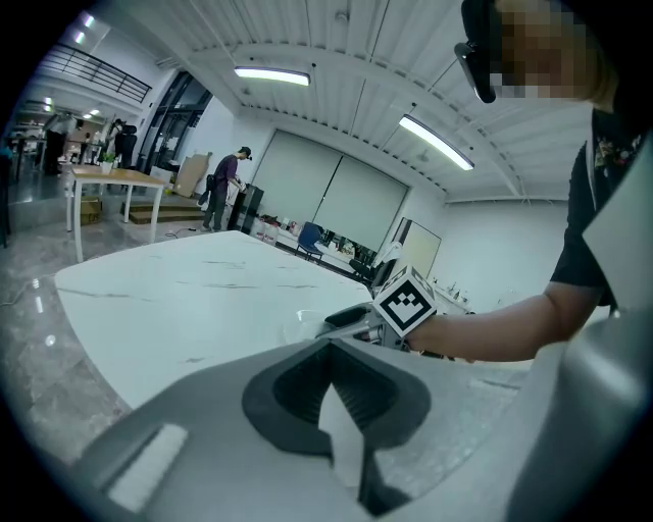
Query: The plate at <302, 317> is how far from the camera?
(a) 61 centimeters
(b) 114 centimeters
(c) 33 centimeters
Result: c
Query: Who's closer to the camera, the spot at <353, 223> or the spot at <247, 293>?
(a) the spot at <353, 223>
(b) the spot at <247, 293>
Result: b
Query: Let me know the depth of the spot at <298, 195>.
(a) 178 centimeters
(b) 349 centimeters
(c) 1339 centimeters
(d) 684 centimeters
Result: b
Query: Of the spot at <413, 157> and the spot at <353, 178>, which has the smaller depth?
(a) the spot at <353, 178>
(b) the spot at <413, 157>
Result: b
Query: The spot at <188, 213> or the spot at <204, 184>, which one's closer?
(a) the spot at <204, 184>
(b) the spot at <188, 213>
Result: b
Query: Can you measure the plate at <302, 317> to the spot at <353, 178>?
(a) 373 centimeters
(b) 738 centimeters
(c) 188 centimeters
Result: a
